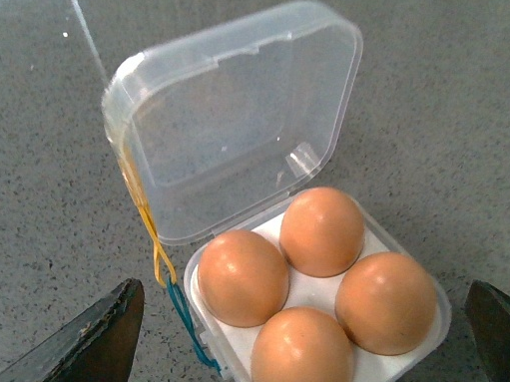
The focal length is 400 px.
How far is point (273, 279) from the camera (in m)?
0.166
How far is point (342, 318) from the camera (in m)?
0.159
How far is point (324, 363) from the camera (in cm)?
13.7
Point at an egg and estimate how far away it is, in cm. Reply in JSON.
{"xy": [301, 368], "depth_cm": 13.5}
